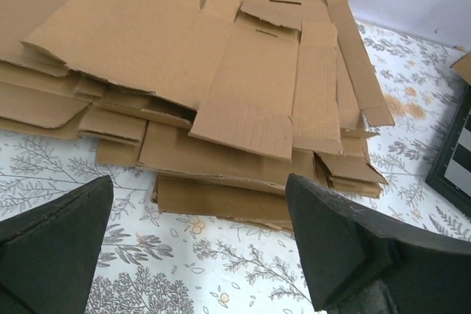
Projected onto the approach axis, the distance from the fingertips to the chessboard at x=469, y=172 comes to 14 centimetres.
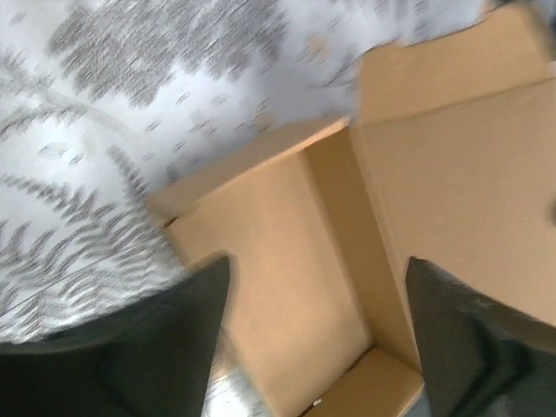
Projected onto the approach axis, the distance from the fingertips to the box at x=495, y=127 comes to 6 centimetres.
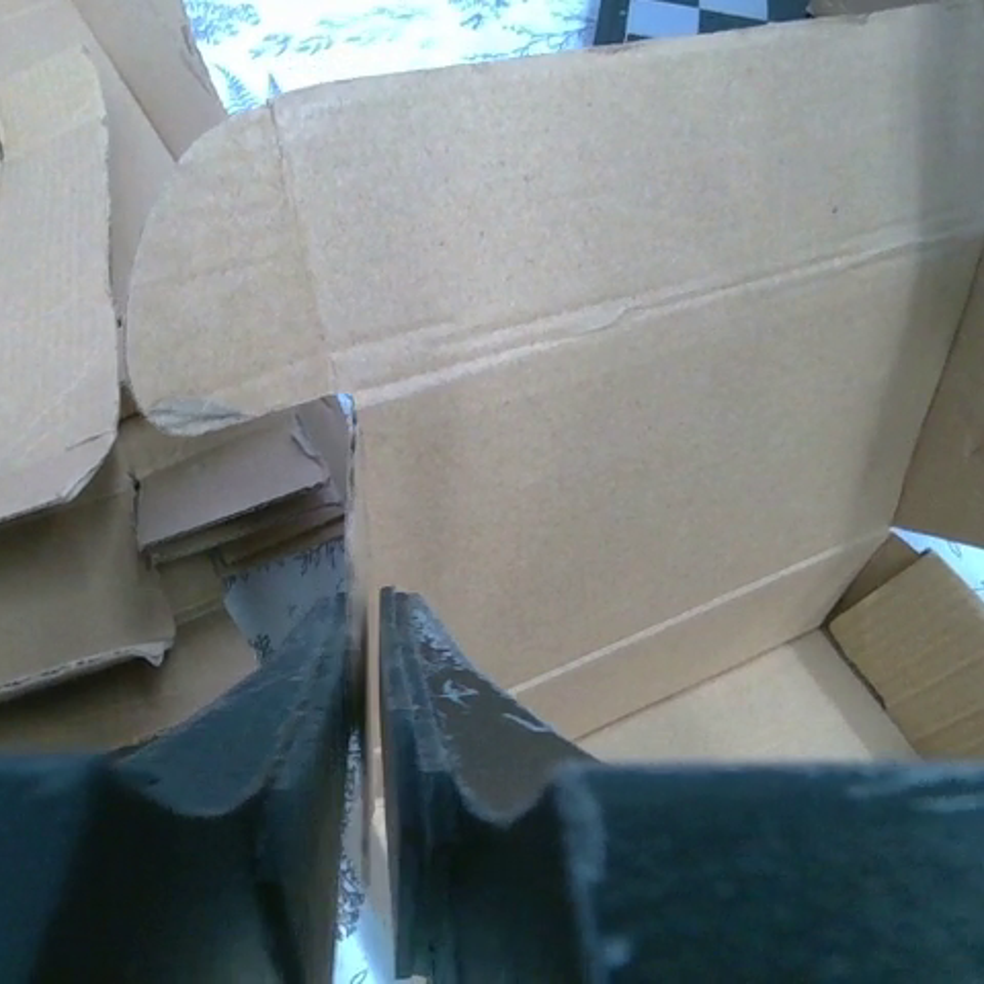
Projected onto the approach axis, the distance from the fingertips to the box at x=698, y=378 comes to 6 centimetres.
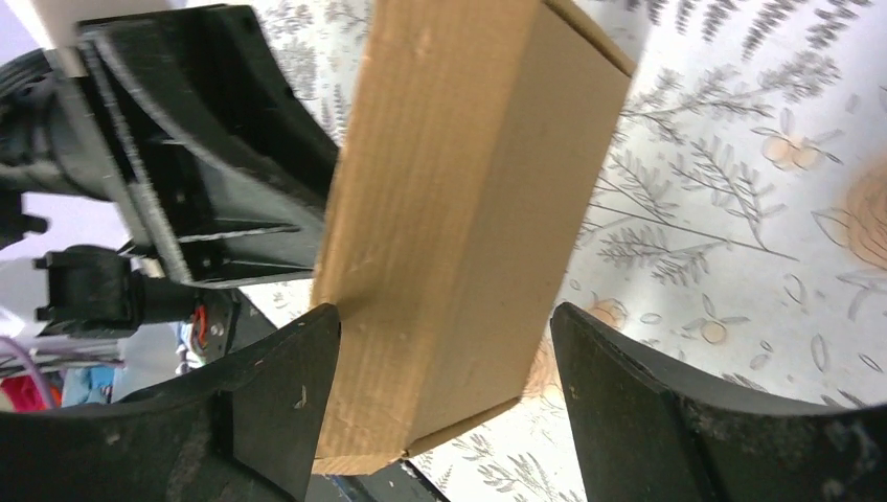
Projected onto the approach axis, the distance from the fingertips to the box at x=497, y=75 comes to 5 centimetres.
